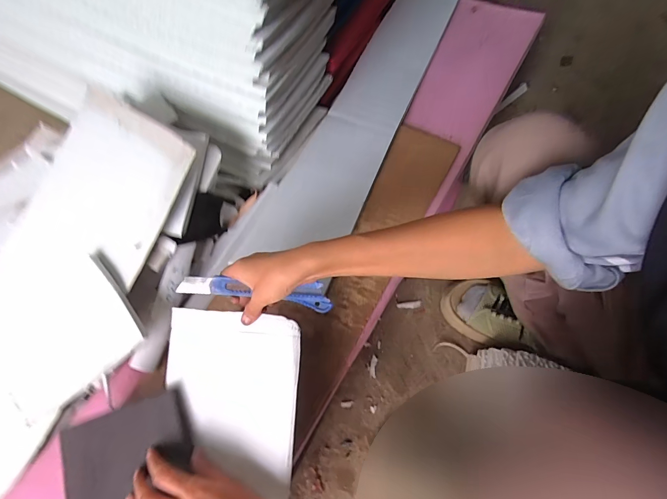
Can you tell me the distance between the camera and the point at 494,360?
52.2 centimetres

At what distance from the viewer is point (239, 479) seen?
37.1 cm

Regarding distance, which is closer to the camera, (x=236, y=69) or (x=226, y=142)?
(x=236, y=69)

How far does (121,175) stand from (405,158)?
44.2cm

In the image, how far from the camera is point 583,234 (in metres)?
0.261

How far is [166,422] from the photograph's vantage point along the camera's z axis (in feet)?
1.302

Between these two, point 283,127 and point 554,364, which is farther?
point 283,127

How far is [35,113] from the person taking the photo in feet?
2.520

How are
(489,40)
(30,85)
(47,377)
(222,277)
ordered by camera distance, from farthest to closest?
(489,40), (30,85), (47,377), (222,277)

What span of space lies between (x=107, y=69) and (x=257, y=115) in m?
0.290

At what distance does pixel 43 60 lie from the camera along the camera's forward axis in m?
0.651

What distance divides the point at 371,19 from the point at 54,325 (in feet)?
2.940

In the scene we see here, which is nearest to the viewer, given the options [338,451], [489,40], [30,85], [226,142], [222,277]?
[222,277]

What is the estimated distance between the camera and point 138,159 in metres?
0.471

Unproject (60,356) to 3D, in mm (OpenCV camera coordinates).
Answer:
(-345, 135, 456)

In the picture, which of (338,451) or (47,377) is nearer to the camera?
(47,377)

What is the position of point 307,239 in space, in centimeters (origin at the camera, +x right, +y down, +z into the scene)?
(-4.2, -1.6, 57.6)

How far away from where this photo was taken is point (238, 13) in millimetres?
386

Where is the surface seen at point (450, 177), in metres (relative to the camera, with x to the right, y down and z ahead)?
(0.202, -0.124, 0.622)

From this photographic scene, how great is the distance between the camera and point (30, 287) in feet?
1.596

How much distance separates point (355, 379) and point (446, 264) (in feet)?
1.031

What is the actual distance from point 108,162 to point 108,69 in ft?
0.727

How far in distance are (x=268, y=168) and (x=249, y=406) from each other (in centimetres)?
37.7
